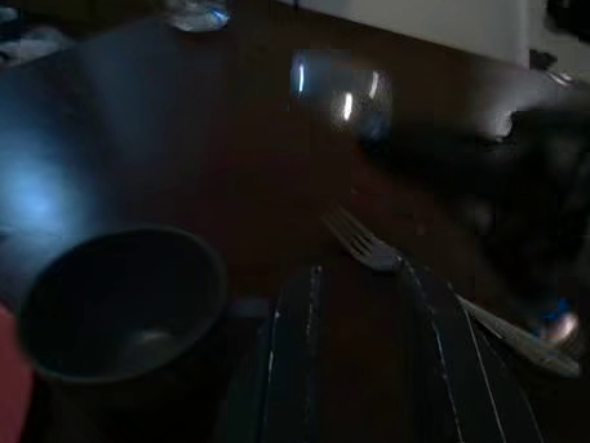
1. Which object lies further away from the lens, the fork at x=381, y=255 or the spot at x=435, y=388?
The fork at x=381, y=255
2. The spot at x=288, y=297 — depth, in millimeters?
91 mm
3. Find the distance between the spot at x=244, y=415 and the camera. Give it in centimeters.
7 cm
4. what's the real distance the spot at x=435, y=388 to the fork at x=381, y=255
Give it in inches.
11 in
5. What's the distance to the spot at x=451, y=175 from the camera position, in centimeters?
23 cm
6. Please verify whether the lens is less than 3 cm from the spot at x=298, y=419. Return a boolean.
False
